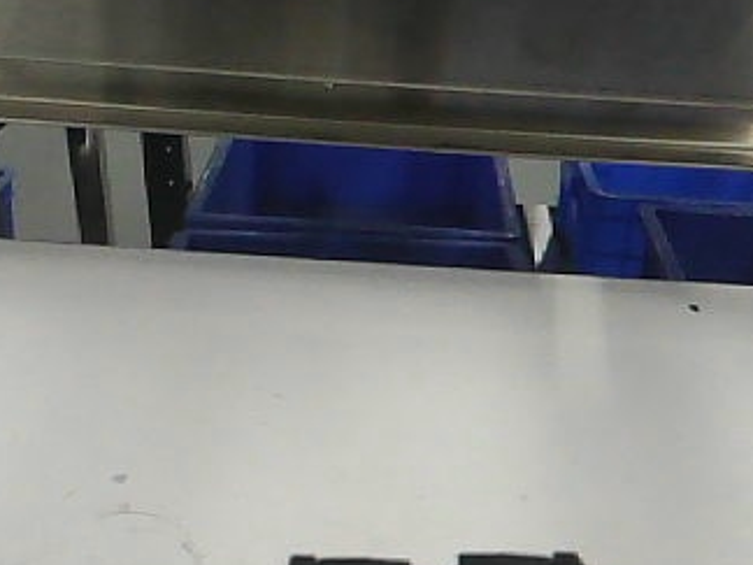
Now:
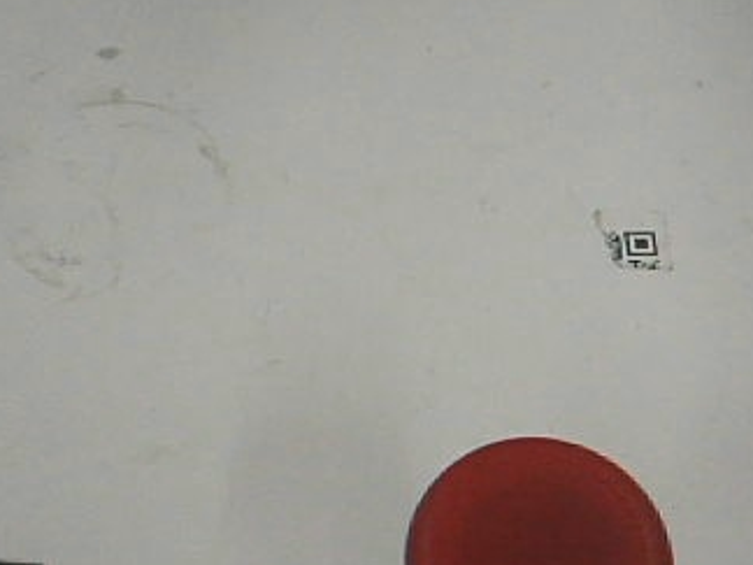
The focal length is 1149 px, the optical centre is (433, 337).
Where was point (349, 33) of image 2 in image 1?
[286, 462]
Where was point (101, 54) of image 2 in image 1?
[114, 479]
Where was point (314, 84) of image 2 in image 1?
[262, 498]
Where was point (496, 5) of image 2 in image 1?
[387, 442]
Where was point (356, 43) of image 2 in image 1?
[291, 468]
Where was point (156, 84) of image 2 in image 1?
[153, 499]
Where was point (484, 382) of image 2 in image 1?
out of view
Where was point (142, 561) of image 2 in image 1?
out of view
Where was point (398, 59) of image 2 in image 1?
[320, 479]
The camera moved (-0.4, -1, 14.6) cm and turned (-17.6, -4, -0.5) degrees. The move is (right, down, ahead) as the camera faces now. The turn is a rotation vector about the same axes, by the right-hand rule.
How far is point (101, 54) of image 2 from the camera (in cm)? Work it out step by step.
Same point in image 1: (114, 479)
Lens distortion: small
With the camera's turn undone = (114, 479) rotated by (17.6, 4, 0.5) degrees = (197, 121)
Disparity in x = 197 − 101 = 96 px
Pixels from centre = 197 − 433 = -236 px
Depth = (focal length × move right − pixels from centre × move ahead) / disparity = (1149 × (-0.4) − (-236) × 14.6) / 96 = (-459.6 − (-3445.6)) / 96 = 2986 / 96 = 31.1 cm
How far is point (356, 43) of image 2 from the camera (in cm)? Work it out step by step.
Same point in image 1: (291, 468)
Lens distortion: small
With the camera's turn undone = (291, 468) rotated by (17.6, 4, 0.5) degrees = (372, 111)
Disparity in y = 111 − 43 = 68 px
Pixels from centre = 111 − 337 = -226 px
Depth = (focal length × move down − pixels from centre × move ahead) / disparity = (1149 × (-1) − (-226) × 14.6) / 68 = (-1149 − (-3299.6)) / 68 = 2150.6 / 68 = 31.6 cm
